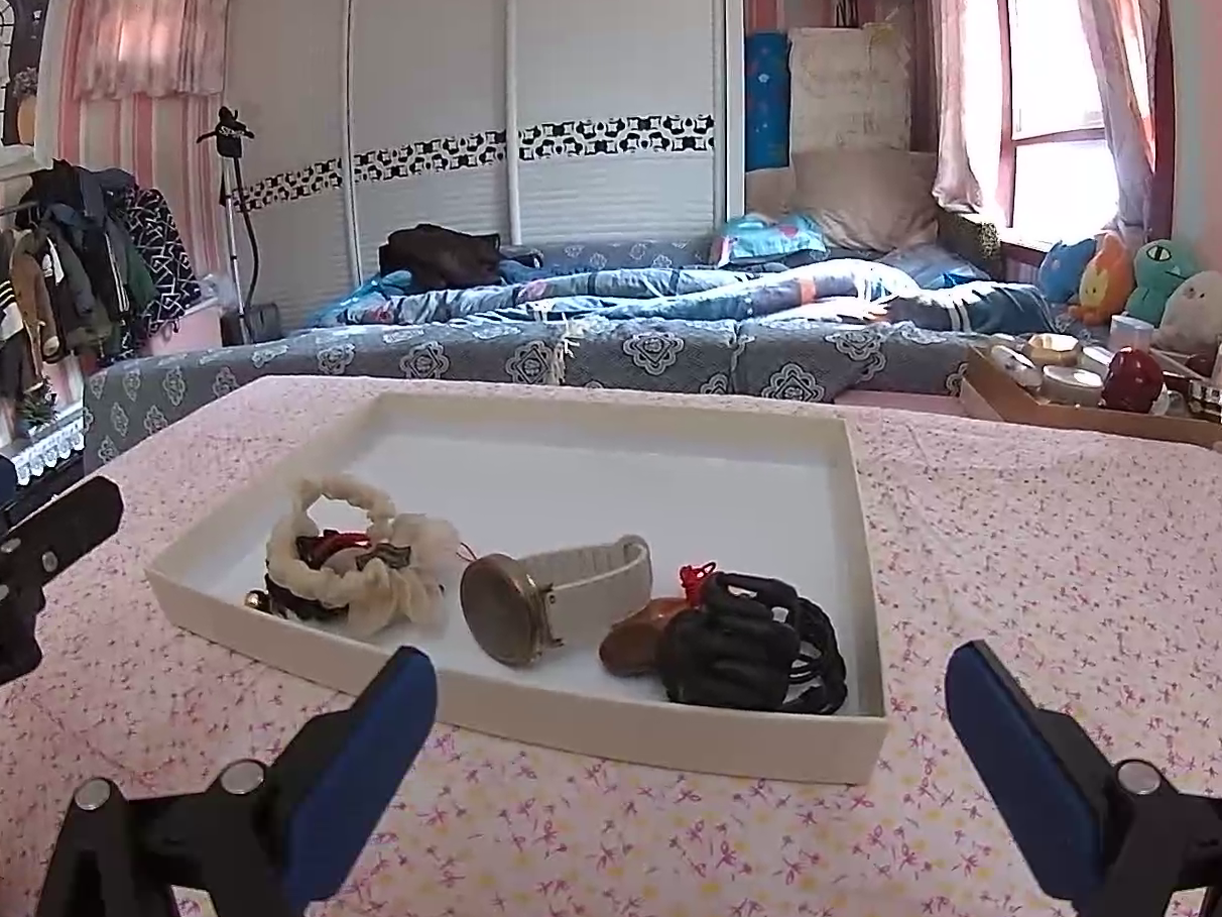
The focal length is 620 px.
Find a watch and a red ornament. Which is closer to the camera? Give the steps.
Watch: at (547, 601), depth ≈ 22.1 cm
Red ornament: at (1136, 382), depth ≈ 52.7 cm
Comparison: 22.1 < 52.7
Answer: watch
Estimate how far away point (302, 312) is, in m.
2.970
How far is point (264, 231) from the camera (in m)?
2.772
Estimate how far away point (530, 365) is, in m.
0.849
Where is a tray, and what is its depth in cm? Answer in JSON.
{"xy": [749, 491], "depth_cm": 36.0}
